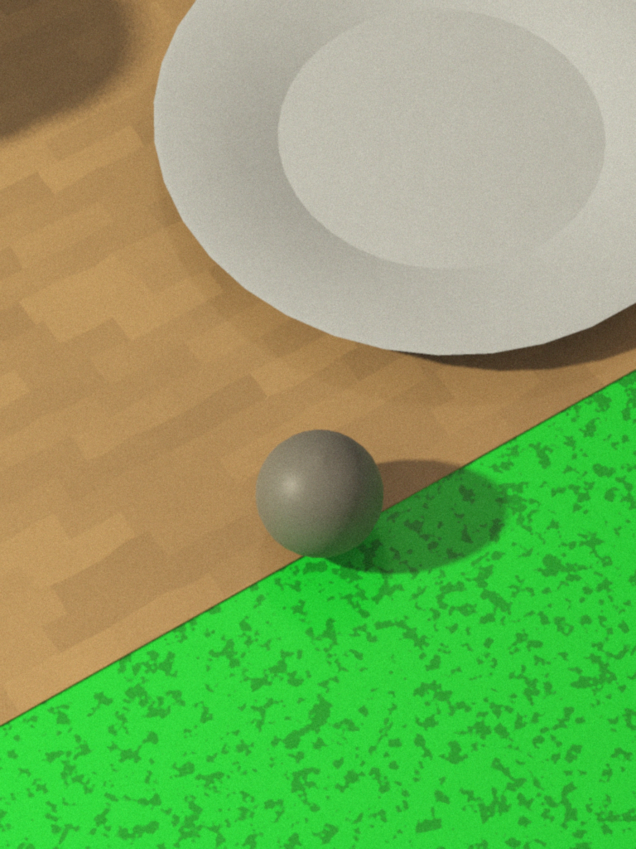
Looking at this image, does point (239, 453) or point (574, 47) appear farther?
point (574, 47)

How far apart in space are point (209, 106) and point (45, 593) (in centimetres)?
20.4

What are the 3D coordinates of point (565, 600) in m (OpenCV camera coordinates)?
(0.083, 0.059, 0.910)

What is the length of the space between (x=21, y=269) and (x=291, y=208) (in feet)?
0.330

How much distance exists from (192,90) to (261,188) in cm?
4.8

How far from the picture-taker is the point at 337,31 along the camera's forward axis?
103.2 cm

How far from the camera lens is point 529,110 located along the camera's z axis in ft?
3.324

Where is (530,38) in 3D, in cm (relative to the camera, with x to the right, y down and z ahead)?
(8.1, -14.7, 103.2)

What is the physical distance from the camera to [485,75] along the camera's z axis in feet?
3.353

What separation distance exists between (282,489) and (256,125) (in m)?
0.177

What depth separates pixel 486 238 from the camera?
3.222 ft

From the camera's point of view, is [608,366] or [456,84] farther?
[456,84]

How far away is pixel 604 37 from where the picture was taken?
1025 millimetres

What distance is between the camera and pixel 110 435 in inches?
37.07

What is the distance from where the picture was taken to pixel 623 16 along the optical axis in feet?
3.369

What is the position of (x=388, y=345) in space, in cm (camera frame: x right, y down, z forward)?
(2.5, -2.7, 94.2)

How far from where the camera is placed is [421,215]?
987 millimetres

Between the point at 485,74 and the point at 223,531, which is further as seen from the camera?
the point at 485,74

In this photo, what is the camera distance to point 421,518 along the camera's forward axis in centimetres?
92.6

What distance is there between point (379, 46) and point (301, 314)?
0.445 feet

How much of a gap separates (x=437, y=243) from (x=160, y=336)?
0.106m
